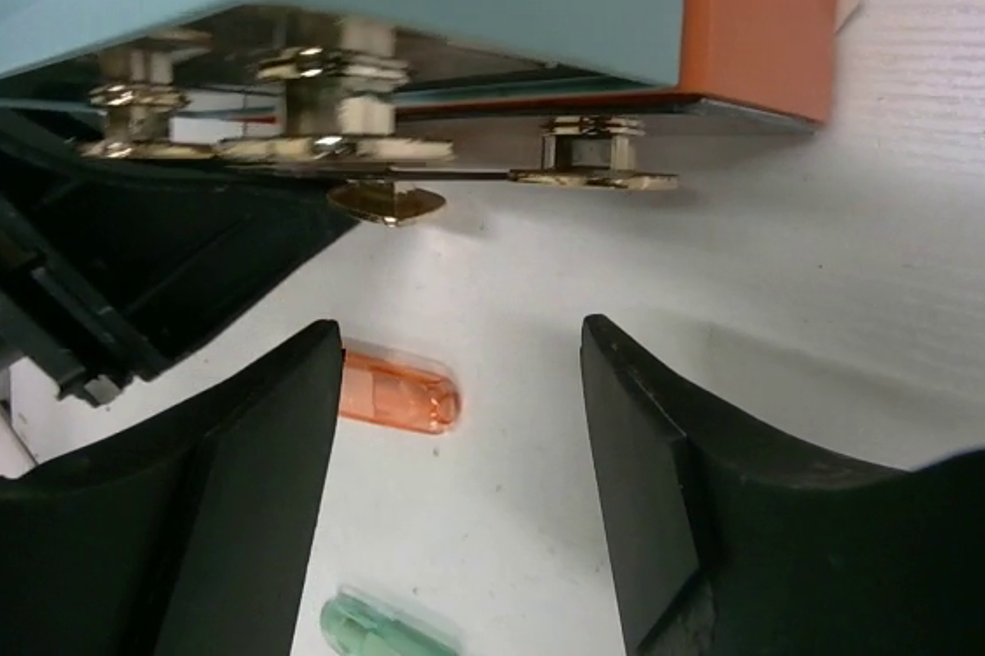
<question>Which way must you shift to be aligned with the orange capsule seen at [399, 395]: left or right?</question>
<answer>With respect to the fingers, the orange capsule seen at [399, 395] is located on the left.</answer>
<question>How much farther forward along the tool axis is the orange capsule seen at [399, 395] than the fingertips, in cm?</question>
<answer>Only counting the approach direction, the orange capsule seen at [399, 395] is forward of the fingertip plane by 4 centimetres.</answer>
